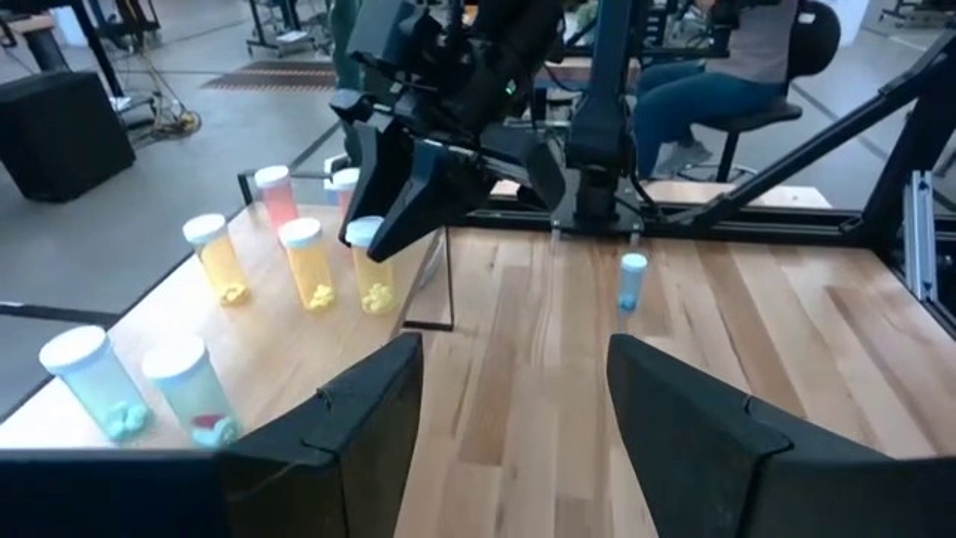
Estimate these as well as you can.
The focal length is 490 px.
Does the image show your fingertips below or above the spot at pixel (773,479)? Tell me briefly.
In the image, the fingertips are above the spot at pixel (773,479).
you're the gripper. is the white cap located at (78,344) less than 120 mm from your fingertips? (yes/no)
no
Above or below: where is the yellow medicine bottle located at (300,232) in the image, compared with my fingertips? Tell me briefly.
The yellow medicine bottle located at (300,232) appears above the fingertips in the image.
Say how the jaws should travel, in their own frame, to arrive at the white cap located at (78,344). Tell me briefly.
Move 203 mm left, 55 mm down and 106 mm forward.
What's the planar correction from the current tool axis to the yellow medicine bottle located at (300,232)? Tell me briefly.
Move the gripper 127 mm left and 26 mm down.
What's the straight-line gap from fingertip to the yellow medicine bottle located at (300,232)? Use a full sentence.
From the fingertips, the distance to the yellow medicine bottle located at (300,232) comes to 242 mm.
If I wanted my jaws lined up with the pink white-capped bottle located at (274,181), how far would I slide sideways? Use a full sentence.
Laterally, the pink white-capped bottle located at (274,181) lies away from the gripper tips by 175 mm left.
